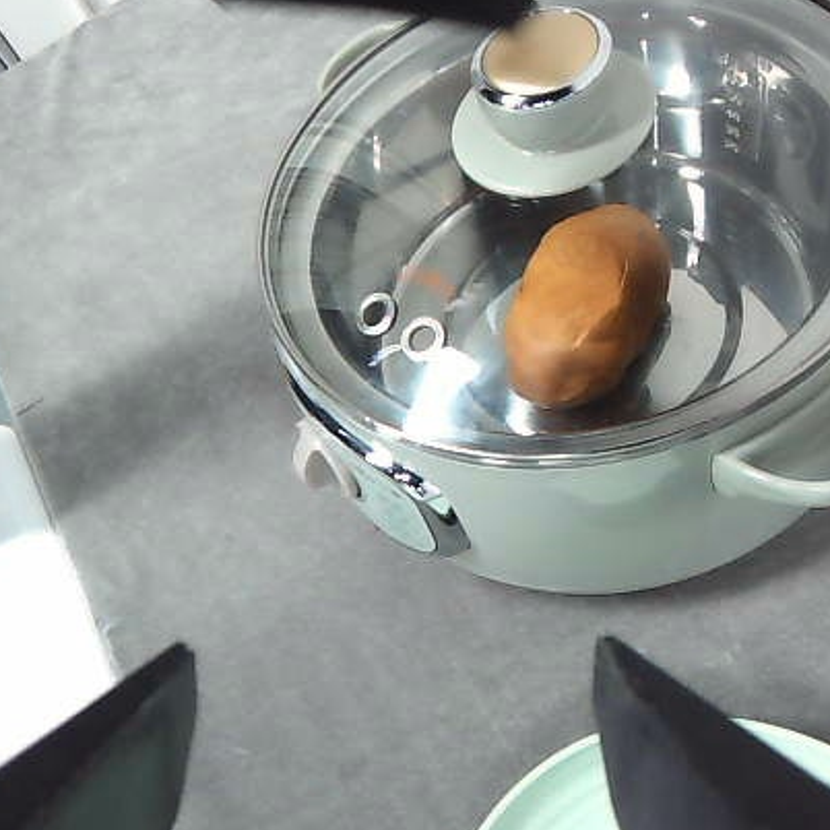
To grasp the potato at 591,300, the gripper must open about 6 centimetres.
Tip to tip, the potato at 591,300 measures about 9 centimetres.
The estimated depth of the potato at 591,300 from the camera is 36 centimetres.
